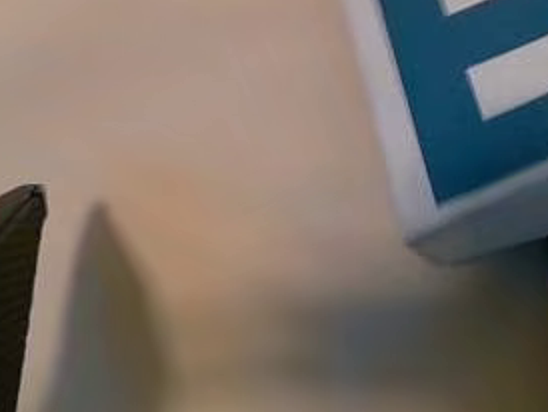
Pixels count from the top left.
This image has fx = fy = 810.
distance from camera to pixel <477, 141>? Say it as you would aloud.
eighty-five millimetres
distance from camera to pixel <197, 301>? Say it as you would aloud.
one hundred fifteen millimetres
distance from camera to pixel <491, 37>? Say it as you would aloud.
eighty-nine millimetres
distance from camera to pixel <207, 333>? Say it as you would aloud.
one hundred fourteen millimetres
distance from camera to pixel <247, 205>? Say it as you would aloud.
one hundred fourteen millimetres
distance from camera to pixel <519, 113>? Say it as you would aloud.
eighty-four millimetres
the depth at pixel <135, 331>? Say it as you would aloud.
one hundred seventeen millimetres
